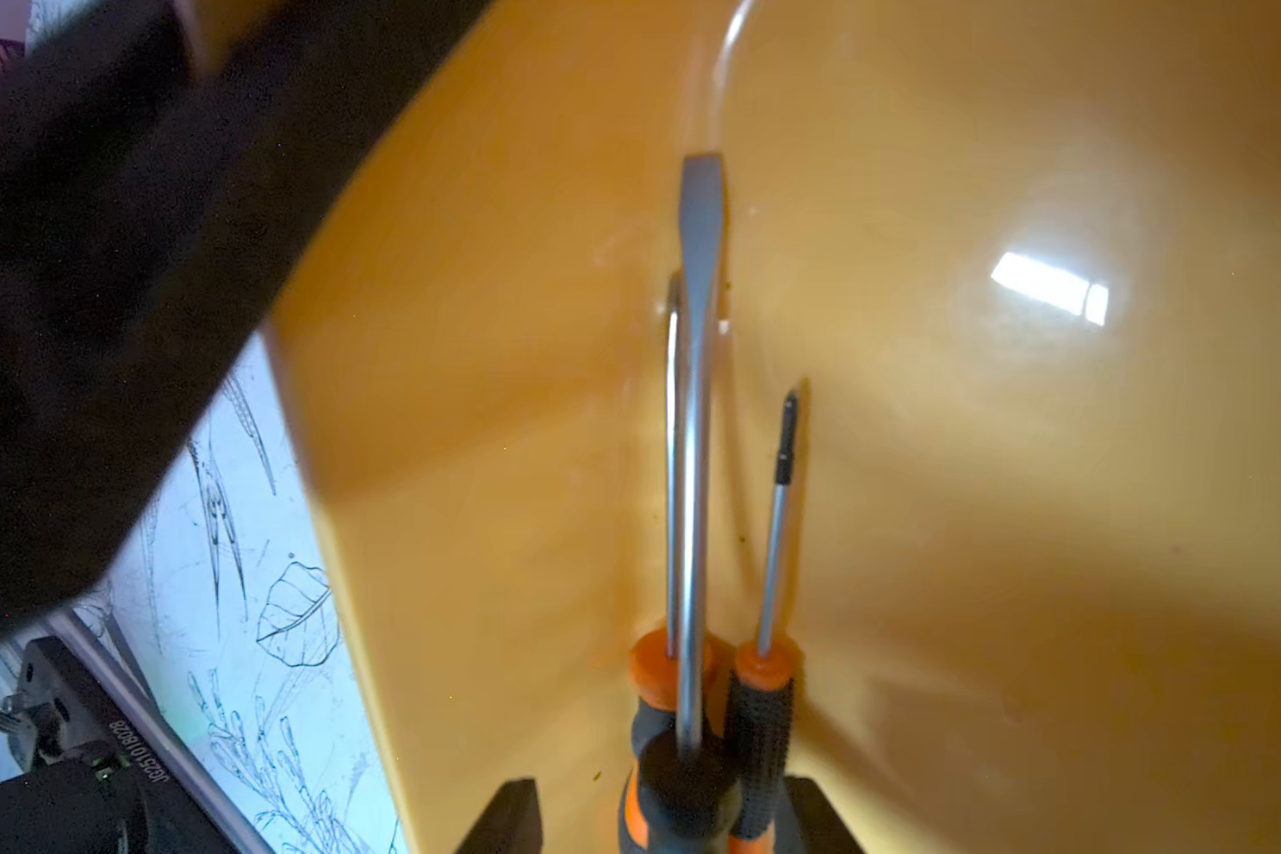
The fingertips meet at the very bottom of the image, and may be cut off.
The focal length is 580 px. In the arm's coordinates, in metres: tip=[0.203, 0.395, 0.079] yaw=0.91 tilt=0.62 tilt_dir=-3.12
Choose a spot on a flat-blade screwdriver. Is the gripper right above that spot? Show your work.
Flat-blade screwdriver: at (702, 427)
Spot straight below the gripper: (709, 753)
Gap right in the image ≈ 0.002 m
Gap up in the image ≈ 0.061 m
Image right, in the arm's axes = (cos(yaw), sin(yaw)) = (cos(0.91), sin(0.91)) = (0.614, 0.790)
Image up, in the arm's axes = (-sin(yaw), cos(yaw)) = (-0.790, 0.614)
Move = gap right × image right + gap up × image up = 0.002 × (0.614, 0.790) + 0.061 × (-0.790, 0.614) = (-0.047, 0.039) m
New position = tip + move = (0.203, 0.395) + (-0.047, 0.039) = (0.156, 0.434) m
Distance to move = √((-0.047)² + 0.039²) = 0.061 m
Lined up (within 0.02 m)? 0.061 ≥ 0.02, so no
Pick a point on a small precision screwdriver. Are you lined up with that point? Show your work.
Small precision screwdriver: at (774, 532)
Spot straight below the gripper: (709, 753)
Gap right in the image ≈ 0.013 m
Gap up in the image ≈ 0.043 m
Image right, in the arm's axes = (cos(yaw), sin(yaw)) = (cos(0.91), sin(0.91)) = (0.614, 0.790)
Image up, in the arm's axes = (-sin(yaw), cos(yaw)) = (-0.790, 0.614)
Move = gap right × image right + gap up × image up = 0.013 × (0.614, 0.790) + 0.043 × (-0.790, 0.614) = (-0.026, 0.037) m
New position = tip + move = (0.203, 0.395) + (-0.026, 0.037) = (0.177, 0.432) m
Distance to move = √((-0.026)² + 0.037²) = 0.045 m
Lined up (within 0.02 m)? 0.045 ≥ 0.02, so no
